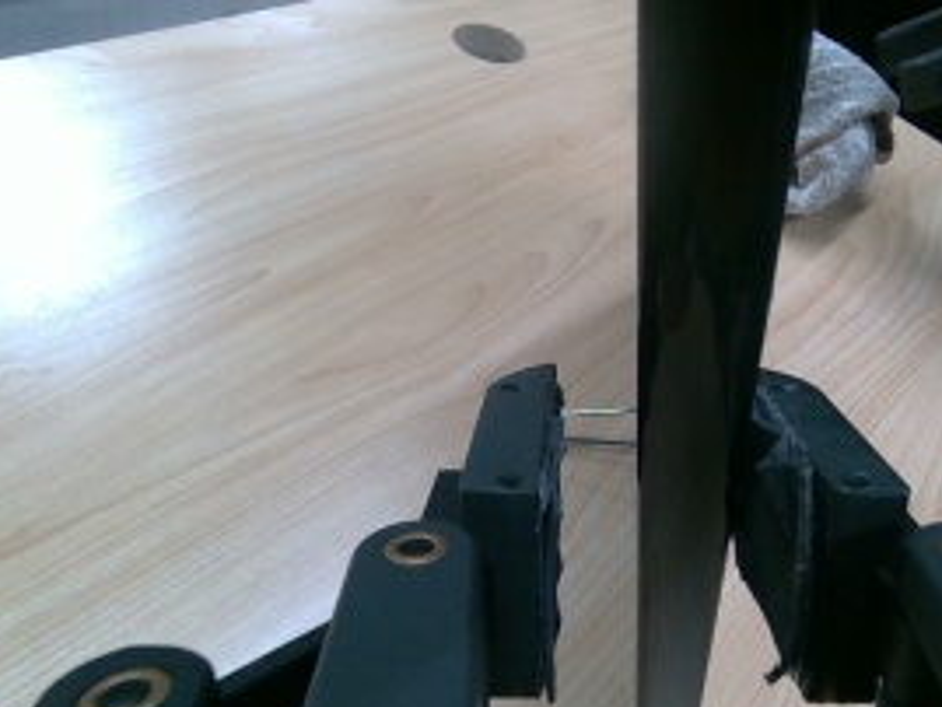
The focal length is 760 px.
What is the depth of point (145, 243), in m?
0.320
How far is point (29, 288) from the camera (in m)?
0.291
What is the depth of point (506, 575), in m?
0.079
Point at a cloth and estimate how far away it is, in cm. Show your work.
Pixel: (845, 141)
Opposite edges: (835, 201), (857, 59)
Size in pixels = sqrt((857 - 835)^2 + (201 - 59)^2) = 144 px
Real size ≈ 9.0 cm
Distance from the camera = focal length * real size / size in pixels = 760 * 9.0 / 144 = 47.5 cm
